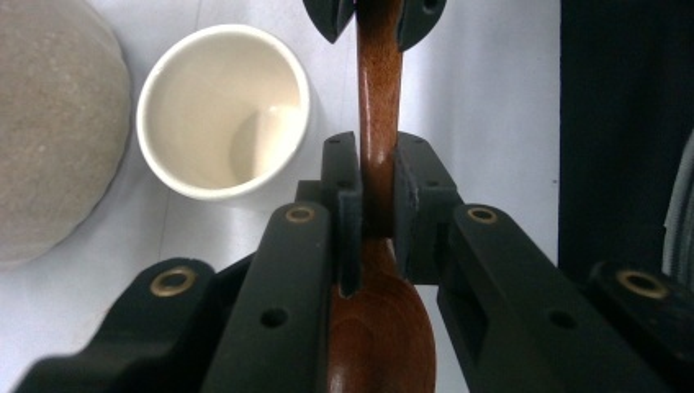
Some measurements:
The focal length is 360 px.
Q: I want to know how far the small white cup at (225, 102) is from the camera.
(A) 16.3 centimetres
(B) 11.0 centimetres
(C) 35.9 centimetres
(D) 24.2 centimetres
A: (A) 16.3 centimetres
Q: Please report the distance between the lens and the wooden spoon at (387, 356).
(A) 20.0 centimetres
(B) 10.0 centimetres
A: (B) 10.0 centimetres
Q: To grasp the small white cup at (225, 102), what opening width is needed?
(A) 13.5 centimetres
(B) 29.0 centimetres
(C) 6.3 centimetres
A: (C) 6.3 centimetres
